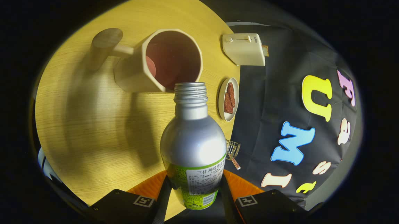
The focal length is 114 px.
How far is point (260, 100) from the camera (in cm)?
65.6
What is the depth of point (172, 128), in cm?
8.9
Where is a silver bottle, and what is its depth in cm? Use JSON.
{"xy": [193, 142], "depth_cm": 8.1}
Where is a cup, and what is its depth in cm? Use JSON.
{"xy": [159, 62], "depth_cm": 15.7}
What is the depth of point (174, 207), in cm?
35.8
